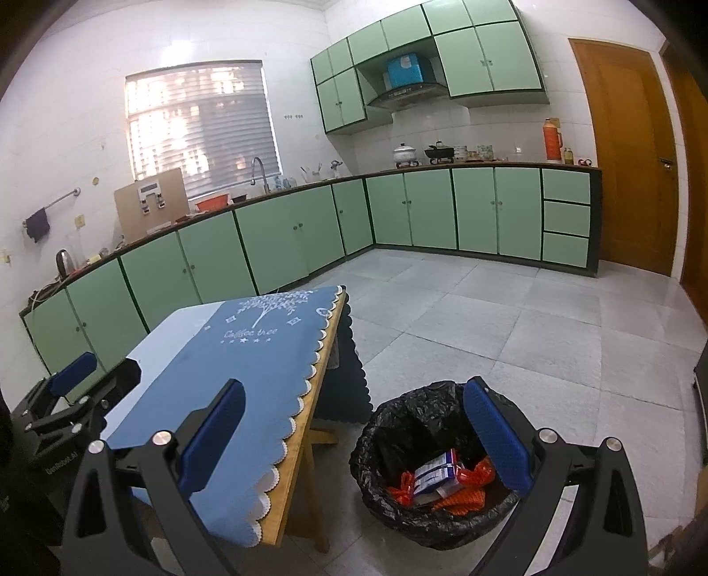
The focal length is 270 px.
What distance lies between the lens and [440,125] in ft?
7.224

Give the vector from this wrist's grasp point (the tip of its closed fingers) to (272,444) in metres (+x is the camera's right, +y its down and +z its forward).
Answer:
(-0.096, 0.130, 0.148)

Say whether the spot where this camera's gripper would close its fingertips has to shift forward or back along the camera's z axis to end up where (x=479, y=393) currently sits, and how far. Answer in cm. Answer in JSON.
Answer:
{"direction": "back", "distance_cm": 2.6}

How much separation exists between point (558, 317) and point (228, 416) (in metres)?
1.571

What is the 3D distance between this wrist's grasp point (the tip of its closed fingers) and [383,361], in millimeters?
1090

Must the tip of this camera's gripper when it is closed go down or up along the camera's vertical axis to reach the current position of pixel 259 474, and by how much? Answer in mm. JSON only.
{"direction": "down", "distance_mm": 149}

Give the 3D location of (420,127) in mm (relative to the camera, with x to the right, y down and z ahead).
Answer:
(692, -1817, 2366)

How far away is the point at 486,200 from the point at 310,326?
1.891 metres

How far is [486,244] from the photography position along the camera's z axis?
6.471ft

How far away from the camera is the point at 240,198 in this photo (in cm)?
177.5

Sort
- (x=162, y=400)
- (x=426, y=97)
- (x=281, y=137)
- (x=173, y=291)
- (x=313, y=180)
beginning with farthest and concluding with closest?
(x=313, y=180) > (x=281, y=137) > (x=426, y=97) > (x=173, y=291) > (x=162, y=400)

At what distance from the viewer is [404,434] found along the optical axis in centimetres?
53.7

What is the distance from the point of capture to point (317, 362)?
0.428 meters

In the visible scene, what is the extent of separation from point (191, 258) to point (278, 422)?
1.667 m

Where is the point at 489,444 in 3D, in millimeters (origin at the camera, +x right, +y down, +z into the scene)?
(55, 58, 89)

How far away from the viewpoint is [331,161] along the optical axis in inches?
112.26

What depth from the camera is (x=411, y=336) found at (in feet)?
4.321

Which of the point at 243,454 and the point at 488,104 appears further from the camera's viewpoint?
the point at 488,104

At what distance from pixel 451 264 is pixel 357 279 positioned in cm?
75.8

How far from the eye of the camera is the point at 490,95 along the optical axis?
1.467 meters

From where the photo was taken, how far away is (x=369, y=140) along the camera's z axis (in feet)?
9.351

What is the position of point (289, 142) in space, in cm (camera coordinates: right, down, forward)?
(-67.7, -166.5, 244.0)

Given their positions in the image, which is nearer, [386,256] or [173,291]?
[173,291]

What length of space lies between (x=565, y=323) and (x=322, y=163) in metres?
2.760

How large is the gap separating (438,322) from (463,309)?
19.1cm

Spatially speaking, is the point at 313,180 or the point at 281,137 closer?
the point at 281,137

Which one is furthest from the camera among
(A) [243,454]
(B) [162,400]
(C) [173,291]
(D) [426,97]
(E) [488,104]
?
(D) [426,97]
